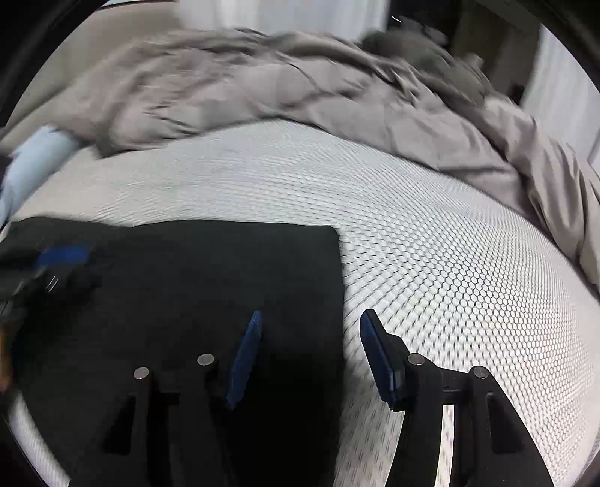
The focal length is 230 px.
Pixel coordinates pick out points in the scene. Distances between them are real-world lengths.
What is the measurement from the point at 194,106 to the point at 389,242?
0.502 meters

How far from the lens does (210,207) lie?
0.259 m

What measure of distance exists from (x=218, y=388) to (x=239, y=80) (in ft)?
1.924

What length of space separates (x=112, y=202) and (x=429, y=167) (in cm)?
56.3

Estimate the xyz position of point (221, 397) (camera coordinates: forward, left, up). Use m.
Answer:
(0.066, 0.030, -0.049)

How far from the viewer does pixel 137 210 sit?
9.87 inches

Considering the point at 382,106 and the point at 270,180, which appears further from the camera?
the point at 382,106

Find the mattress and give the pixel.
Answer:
(450, 262)

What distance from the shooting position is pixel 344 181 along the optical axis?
30.6 cm

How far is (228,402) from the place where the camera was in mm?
66

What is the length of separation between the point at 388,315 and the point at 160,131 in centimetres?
55.5

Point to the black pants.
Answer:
(210, 277)

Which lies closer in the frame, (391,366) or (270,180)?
(391,366)

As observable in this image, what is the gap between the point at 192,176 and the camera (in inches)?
11.93

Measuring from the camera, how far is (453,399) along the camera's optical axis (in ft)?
0.187

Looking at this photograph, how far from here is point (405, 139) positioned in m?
0.378

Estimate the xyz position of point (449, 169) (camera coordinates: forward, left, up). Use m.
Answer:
(0.362, -0.275, 0.170)

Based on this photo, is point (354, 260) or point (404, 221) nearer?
point (354, 260)

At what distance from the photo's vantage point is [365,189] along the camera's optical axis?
0.977 ft
